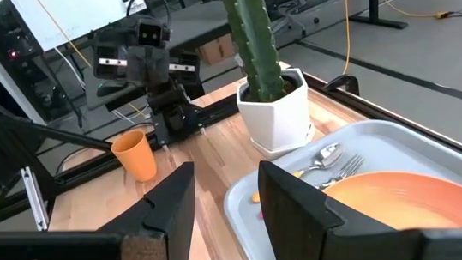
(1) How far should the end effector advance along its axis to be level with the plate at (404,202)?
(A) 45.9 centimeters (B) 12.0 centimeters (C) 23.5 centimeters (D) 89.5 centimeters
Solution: C
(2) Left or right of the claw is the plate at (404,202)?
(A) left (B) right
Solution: B
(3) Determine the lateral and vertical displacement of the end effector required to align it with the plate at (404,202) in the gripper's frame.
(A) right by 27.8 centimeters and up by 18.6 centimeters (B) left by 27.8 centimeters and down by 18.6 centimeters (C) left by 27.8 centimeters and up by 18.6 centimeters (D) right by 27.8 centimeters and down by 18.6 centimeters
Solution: D
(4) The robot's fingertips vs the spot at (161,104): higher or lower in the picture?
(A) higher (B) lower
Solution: B
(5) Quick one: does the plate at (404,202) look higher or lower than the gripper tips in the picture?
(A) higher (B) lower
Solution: B
